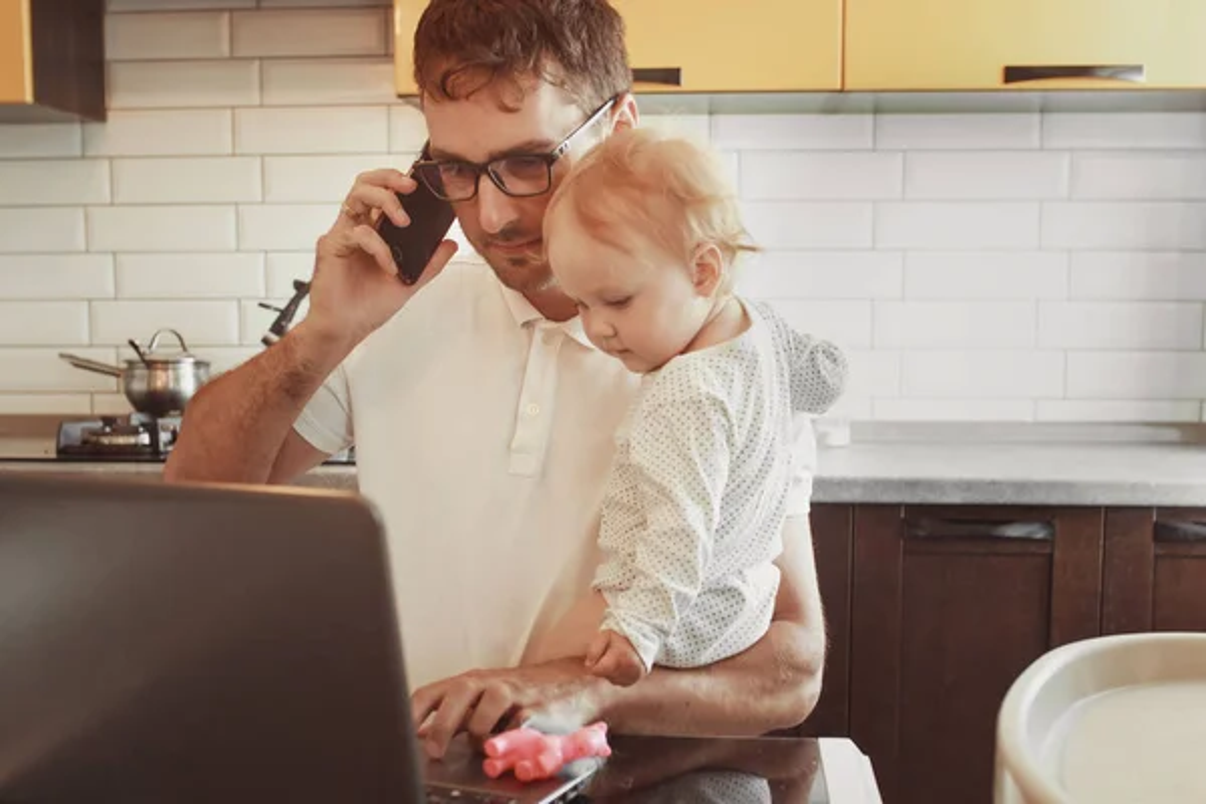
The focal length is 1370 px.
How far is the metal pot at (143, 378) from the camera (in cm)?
275.6
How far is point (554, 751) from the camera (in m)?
0.93
